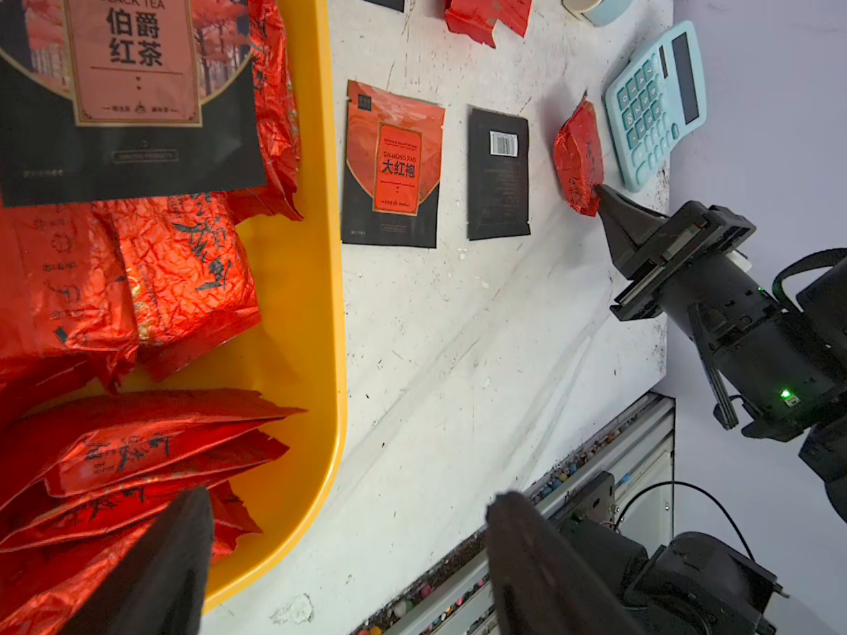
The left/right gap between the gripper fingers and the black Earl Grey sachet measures 0.074 m to the left.
